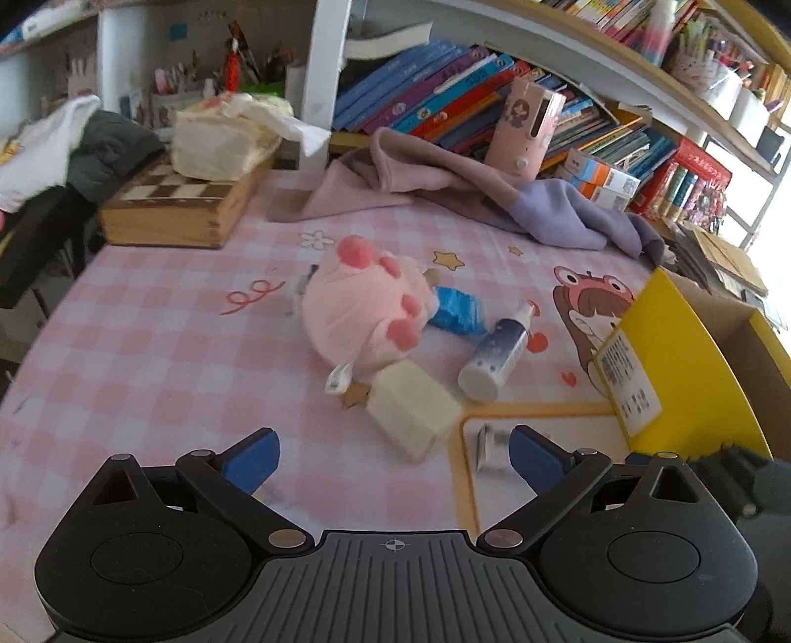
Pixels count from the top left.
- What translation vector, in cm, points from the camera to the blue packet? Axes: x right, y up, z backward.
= 5.0, 2.7, -30.7
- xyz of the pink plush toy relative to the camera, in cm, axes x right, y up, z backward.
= -2.1, 1.8, -22.2
